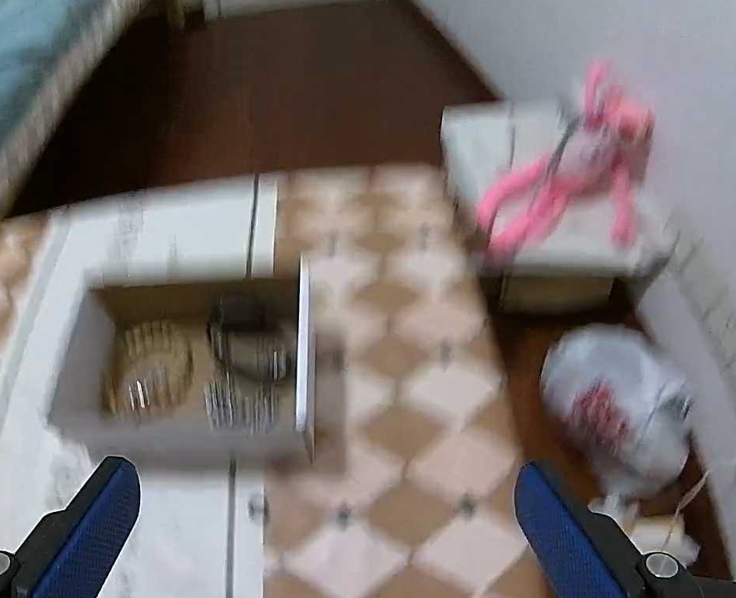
Judge whether the surface at 120,91 lies more than 1000 mm away from the camera.

yes

Find the depth of the surface at 342,55. Answer in a sentence.

The scene depth at the surface at 342,55 is 1645 mm.

Can you tell how far the surface at 408,11 is from the camera? Answer in a sentence.

Seen from the camera, the surface at 408,11 lies at a depth of 1975 mm.

